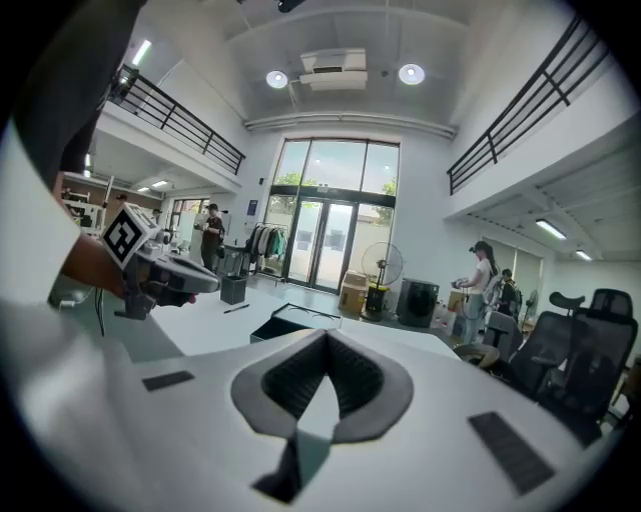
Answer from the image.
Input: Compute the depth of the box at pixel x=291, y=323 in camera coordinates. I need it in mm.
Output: 491 millimeters
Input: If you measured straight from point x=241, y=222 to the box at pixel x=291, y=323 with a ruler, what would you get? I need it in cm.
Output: 465.4 centimeters
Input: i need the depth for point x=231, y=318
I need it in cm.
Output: 52.2 centimeters
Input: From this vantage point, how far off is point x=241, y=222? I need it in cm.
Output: 423.6 centimeters
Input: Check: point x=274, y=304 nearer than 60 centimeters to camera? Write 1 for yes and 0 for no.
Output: 0
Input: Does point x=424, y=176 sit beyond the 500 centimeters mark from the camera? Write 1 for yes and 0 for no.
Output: 0
